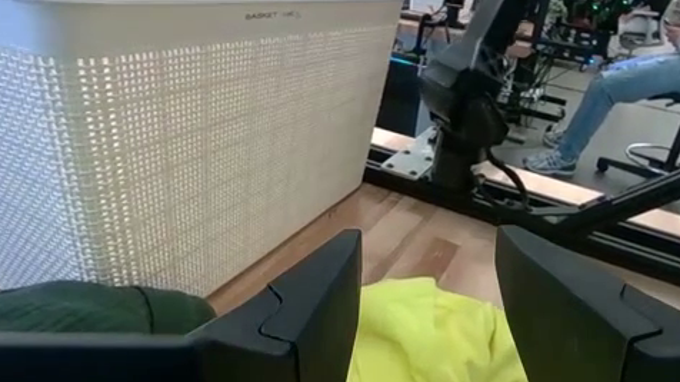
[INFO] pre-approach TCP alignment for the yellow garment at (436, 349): 2.3 centimetres right / 14.6 centimetres down
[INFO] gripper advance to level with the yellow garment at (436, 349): 13.1 centimetres
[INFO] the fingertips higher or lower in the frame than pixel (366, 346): higher
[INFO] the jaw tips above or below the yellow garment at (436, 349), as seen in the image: above
